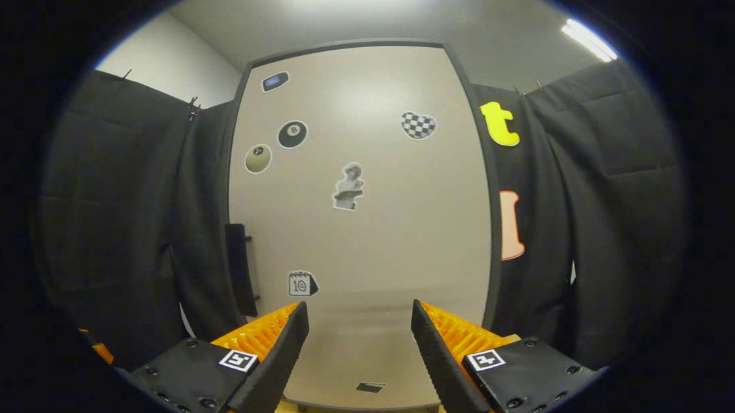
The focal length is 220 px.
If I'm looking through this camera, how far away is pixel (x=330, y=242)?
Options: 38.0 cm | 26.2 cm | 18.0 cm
26.2 cm
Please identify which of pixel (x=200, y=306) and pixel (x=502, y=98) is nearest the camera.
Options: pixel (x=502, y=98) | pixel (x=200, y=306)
pixel (x=200, y=306)
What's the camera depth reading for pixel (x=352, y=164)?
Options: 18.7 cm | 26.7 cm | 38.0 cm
26.7 cm
